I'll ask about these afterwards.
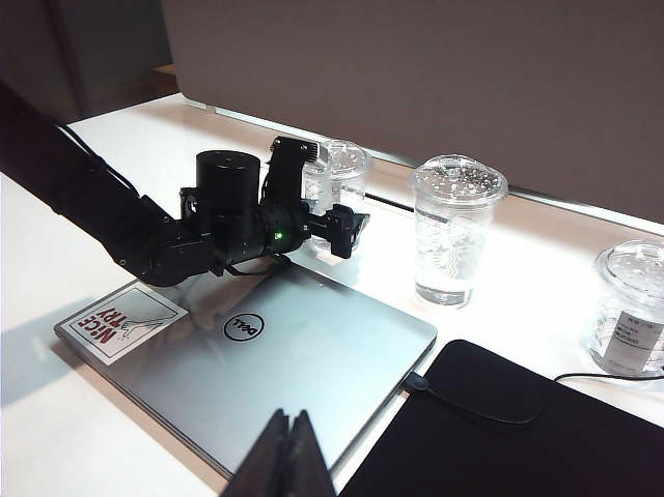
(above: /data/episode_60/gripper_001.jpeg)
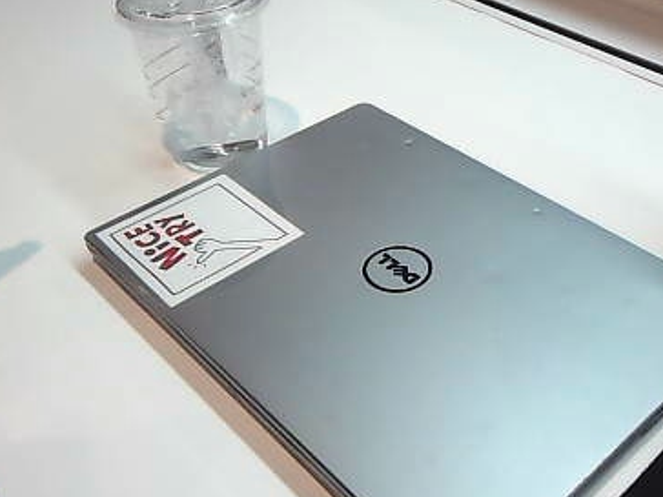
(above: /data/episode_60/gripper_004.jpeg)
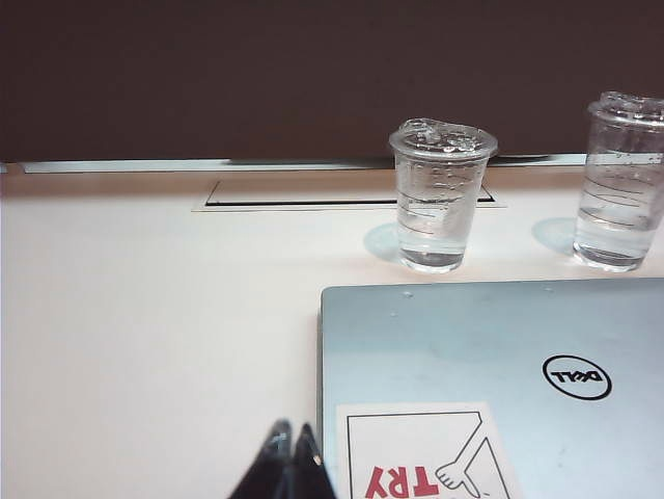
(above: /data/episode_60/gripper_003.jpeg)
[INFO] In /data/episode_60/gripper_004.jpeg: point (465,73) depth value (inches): 27.1
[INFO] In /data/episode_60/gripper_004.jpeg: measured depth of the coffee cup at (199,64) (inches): 21.2
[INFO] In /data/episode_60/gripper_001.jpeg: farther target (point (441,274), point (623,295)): point (441,274)
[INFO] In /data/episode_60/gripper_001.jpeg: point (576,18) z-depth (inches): 22.6
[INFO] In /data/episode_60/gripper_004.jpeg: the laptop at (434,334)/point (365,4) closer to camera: laptop at (434,334)
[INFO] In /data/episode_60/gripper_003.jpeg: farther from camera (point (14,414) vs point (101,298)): point (101,298)
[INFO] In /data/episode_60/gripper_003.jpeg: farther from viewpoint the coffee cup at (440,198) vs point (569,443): coffee cup at (440,198)
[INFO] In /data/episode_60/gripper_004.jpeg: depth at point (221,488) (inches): 15.6
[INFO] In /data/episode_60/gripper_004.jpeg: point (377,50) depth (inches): 29.0
